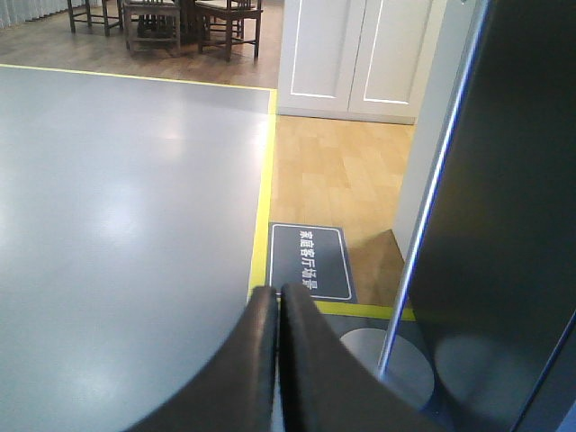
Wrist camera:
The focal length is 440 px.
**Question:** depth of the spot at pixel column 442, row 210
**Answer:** 4.1 ft

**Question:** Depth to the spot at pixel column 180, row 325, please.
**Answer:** 4.4 ft

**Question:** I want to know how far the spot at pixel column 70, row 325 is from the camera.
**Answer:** 4.3 ft

